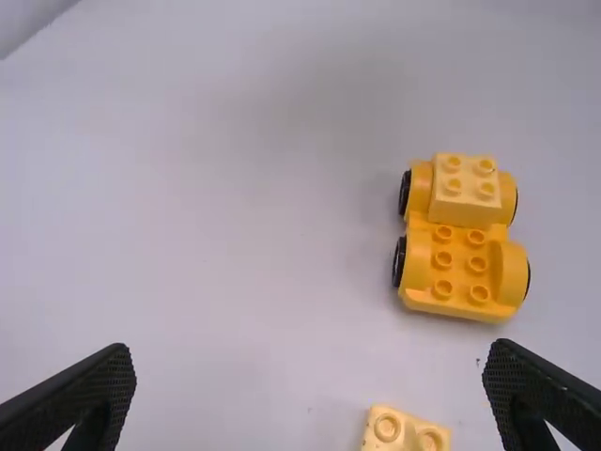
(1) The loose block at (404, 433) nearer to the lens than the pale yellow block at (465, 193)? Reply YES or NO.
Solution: YES
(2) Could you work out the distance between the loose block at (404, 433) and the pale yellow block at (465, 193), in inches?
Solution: About 4.5 inches
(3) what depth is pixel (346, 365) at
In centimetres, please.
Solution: About 17.5 centimetres
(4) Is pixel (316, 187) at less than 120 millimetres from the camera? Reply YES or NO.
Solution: NO
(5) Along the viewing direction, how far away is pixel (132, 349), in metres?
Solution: About 0.185 metres
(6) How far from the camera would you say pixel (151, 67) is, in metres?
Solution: About 0.337 metres
